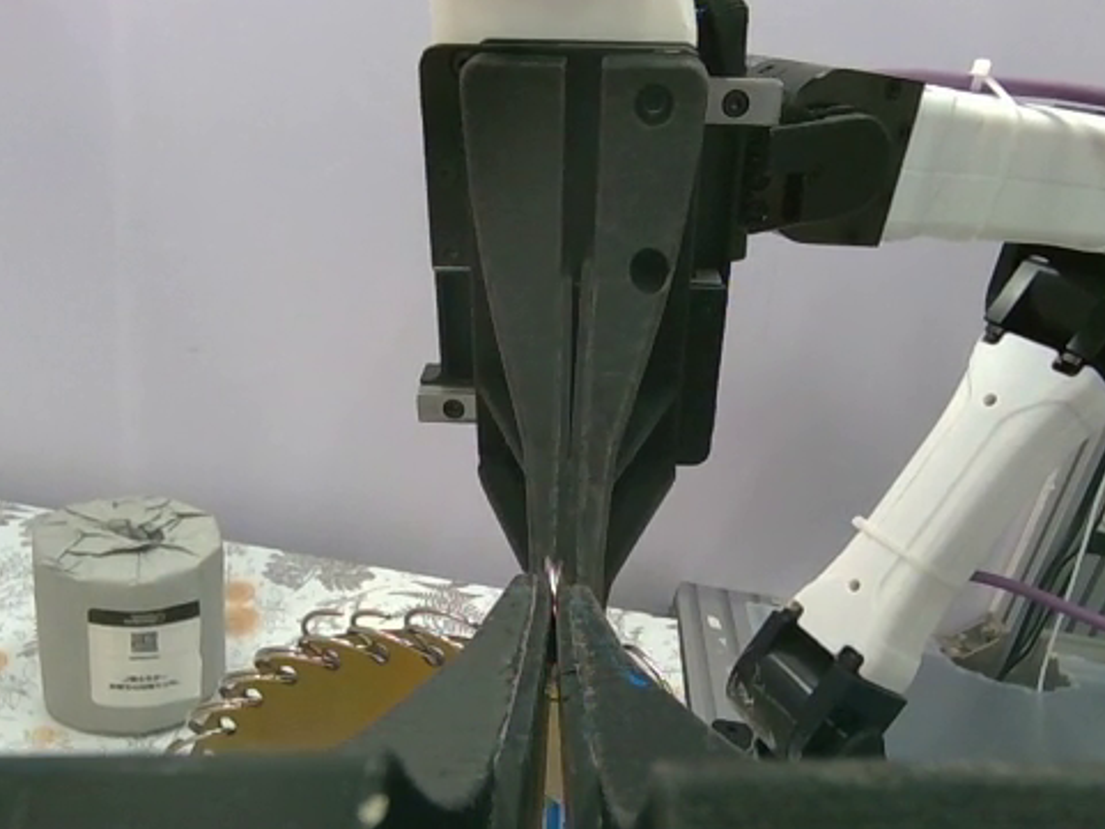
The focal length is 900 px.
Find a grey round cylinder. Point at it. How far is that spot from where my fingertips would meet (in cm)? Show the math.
Where the fingertips would meet: at (552, 599), depth ≈ 14.9 cm
Grey round cylinder: at (127, 568), depth ≈ 51.7 cm
Forward = object depth - fingertip depth = 51.7 - 14.9 = 36.8 cm
Right of the fingertips ≈ -24.8 cm
Down from the fingertips ≈ 2.7 cm
Total distance = √(forward² + right² + down²) = √(36.8² + (-24.8)² + 2.7²) = 44.5 cm
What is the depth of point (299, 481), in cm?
78.6
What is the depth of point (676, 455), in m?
0.235
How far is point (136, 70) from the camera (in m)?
0.663
